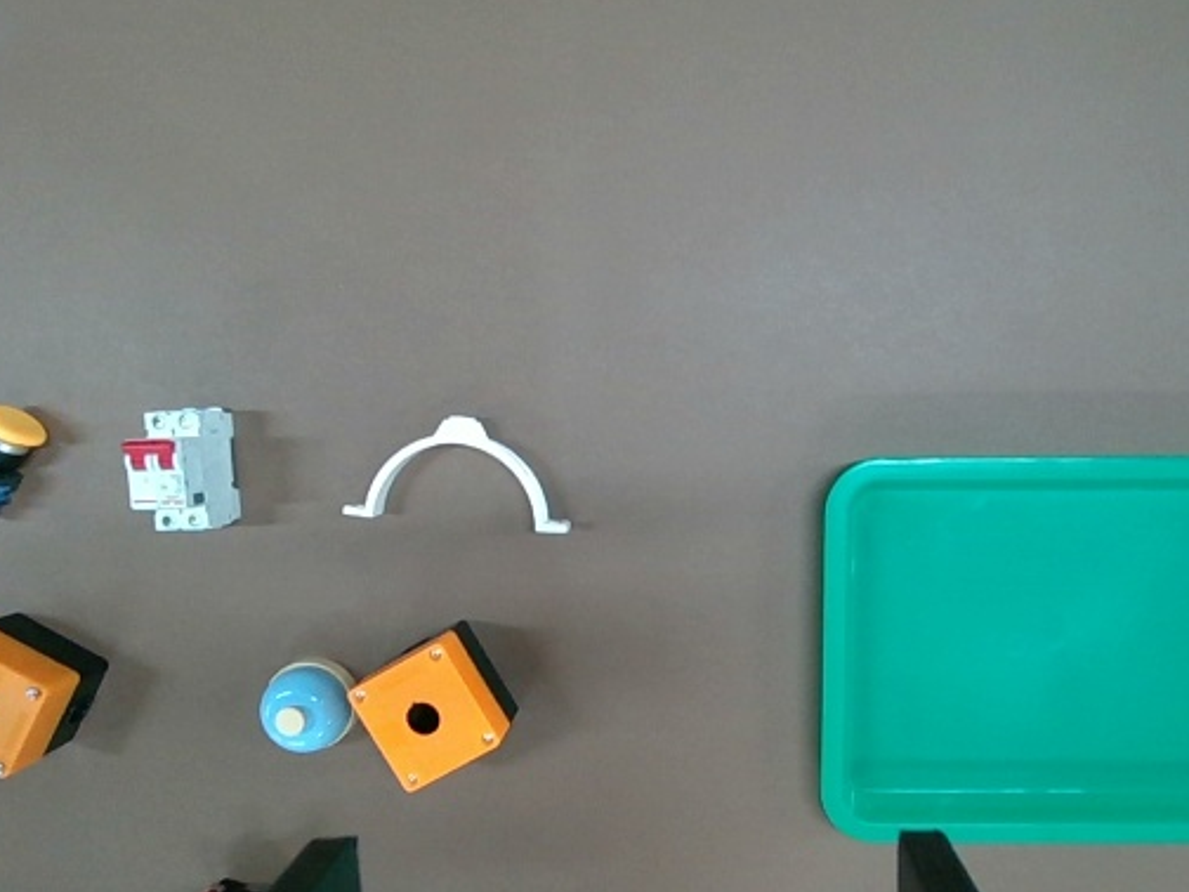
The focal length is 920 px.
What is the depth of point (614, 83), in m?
0.588
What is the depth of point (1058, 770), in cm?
64.4
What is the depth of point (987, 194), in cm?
59.1
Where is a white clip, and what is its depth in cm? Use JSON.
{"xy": [461, 430], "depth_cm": 61.0}
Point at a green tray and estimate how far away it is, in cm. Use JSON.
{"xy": [1074, 645], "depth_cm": 63.1}
